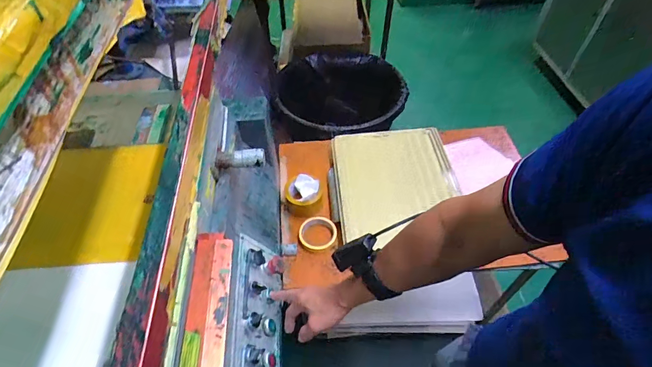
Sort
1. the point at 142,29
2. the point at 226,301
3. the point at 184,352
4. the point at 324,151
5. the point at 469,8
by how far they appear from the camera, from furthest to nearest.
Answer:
the point at 469,8, the point at 142,29, the point at 324,151, the point at 226,301, the point at 184,352

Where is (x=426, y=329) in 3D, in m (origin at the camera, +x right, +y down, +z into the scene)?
(0.345, 0.499, 1.266)

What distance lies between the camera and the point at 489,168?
3.425 ft

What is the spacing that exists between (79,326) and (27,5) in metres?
0.523

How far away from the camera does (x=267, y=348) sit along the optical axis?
2.132 feet

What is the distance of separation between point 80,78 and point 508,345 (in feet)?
2.016

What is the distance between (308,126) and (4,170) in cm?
118.3

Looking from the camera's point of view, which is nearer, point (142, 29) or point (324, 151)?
point (324, 151)

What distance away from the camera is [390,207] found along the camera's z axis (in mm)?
1024

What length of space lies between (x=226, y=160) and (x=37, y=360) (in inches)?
15.64

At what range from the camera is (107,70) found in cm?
126.9

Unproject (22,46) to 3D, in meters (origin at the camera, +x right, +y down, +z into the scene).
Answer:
(-0.113, -0.051, 0.138)

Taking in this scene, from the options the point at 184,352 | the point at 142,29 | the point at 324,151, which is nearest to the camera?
the point at 184,352

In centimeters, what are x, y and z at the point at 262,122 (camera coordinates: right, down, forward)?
(-14.4, -13.9, 84.0)

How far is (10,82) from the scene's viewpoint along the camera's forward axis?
133mm

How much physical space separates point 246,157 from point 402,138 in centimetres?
53.3

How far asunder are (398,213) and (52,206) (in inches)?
30.46

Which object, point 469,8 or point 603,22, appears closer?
point 603,22

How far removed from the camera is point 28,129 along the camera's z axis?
153mm

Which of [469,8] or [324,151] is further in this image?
[469,8]

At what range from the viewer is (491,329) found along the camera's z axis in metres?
0.565

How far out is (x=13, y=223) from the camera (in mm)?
139

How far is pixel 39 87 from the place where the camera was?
0.160 metres
